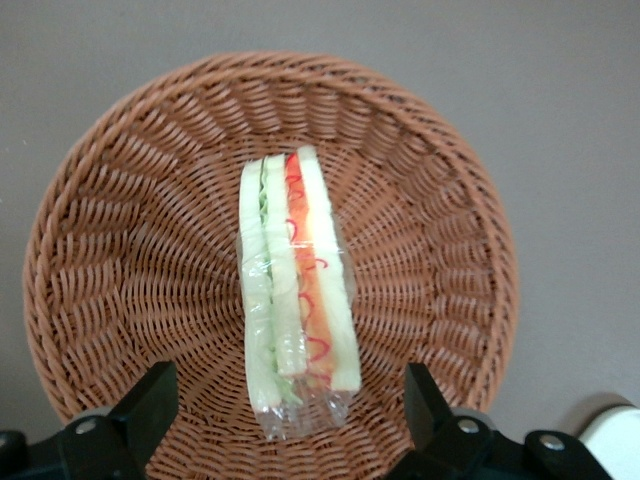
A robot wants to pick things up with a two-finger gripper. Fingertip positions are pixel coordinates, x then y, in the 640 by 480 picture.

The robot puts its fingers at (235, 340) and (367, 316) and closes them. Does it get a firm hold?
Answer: Yes

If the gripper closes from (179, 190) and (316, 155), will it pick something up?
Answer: No

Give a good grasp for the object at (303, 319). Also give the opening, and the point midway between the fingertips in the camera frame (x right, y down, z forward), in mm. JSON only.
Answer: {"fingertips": [[209, 339], [389, 295]], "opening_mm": 89, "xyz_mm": [-11, 34, 186]}

